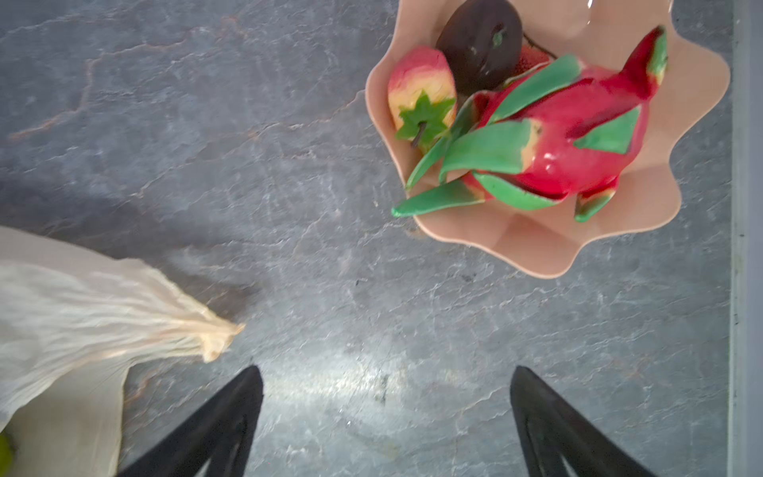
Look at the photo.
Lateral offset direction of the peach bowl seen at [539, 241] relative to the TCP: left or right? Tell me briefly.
Right, I think.
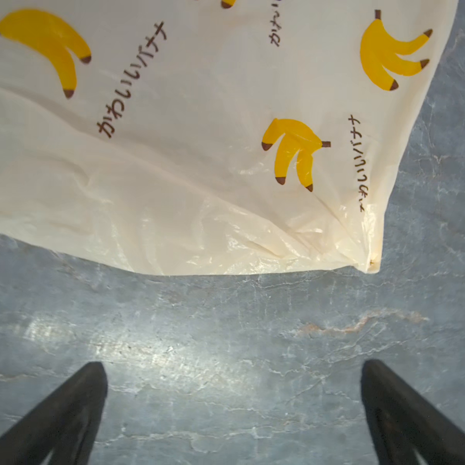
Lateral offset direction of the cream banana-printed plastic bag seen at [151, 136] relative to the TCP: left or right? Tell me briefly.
Left, I think.
